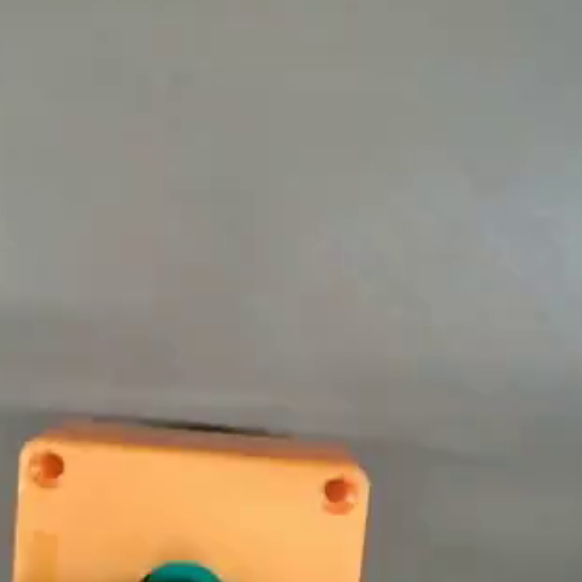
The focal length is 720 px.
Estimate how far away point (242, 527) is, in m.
0.17
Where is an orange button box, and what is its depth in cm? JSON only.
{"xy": [82, 529], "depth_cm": 16.6}
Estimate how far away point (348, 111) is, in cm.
21.6
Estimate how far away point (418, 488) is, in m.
0.23
